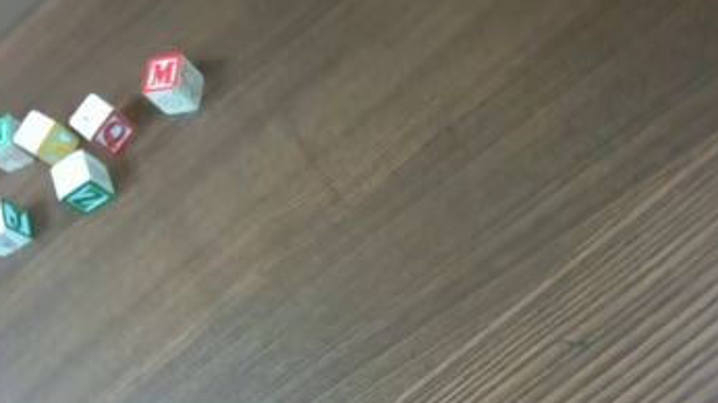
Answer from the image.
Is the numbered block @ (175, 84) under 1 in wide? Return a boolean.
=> false
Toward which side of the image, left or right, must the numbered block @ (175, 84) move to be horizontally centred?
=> right
